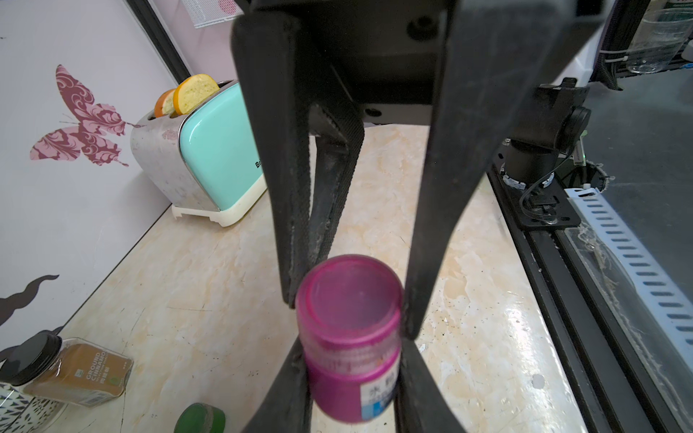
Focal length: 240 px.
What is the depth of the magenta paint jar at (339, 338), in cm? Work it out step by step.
True span ≈ 2.9 cm
Edge pixels: (299, 338), (400, 340)
Apparent span = √((400 - 299)² + (340 - 338)²) = 101 px
Depth = focal length · true span / apparent span = 240 · 2.9 / 101 = 6.9 cm
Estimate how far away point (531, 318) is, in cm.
26.4
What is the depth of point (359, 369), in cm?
6.4
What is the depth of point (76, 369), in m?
0.267
